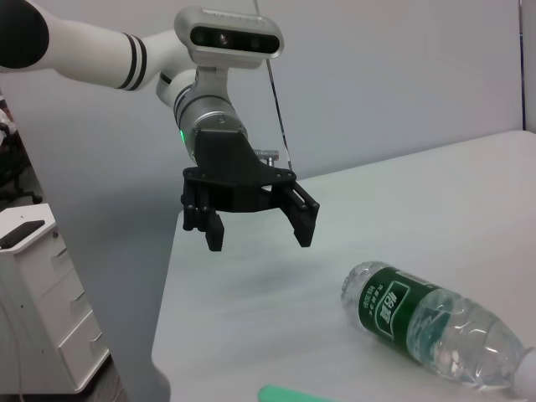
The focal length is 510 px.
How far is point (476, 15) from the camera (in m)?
0.790
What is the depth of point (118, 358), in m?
0.943
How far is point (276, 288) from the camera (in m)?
0.555
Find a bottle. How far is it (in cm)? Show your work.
Location: (458, 339)
Endpoints: (428, 367), (460, 295)
Size in pixels = sqrt((460 - 428)**2 + (367 - 295)**2) = 79 px
Real size ~ 5.9 cm
Depth = focal length * real size / size in pixels = 510 * 5.9 / 79 = 38.1 cm
